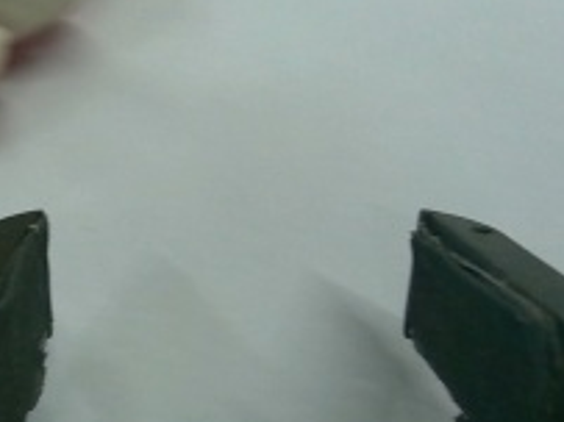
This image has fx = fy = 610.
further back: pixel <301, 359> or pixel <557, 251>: Pixel <557, 251>.
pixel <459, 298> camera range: 0.09 m.
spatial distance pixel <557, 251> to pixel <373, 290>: 0.04 m.
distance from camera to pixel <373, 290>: 0.13 m.
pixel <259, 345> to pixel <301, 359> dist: 0.01 m.
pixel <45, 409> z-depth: 0.11 m.
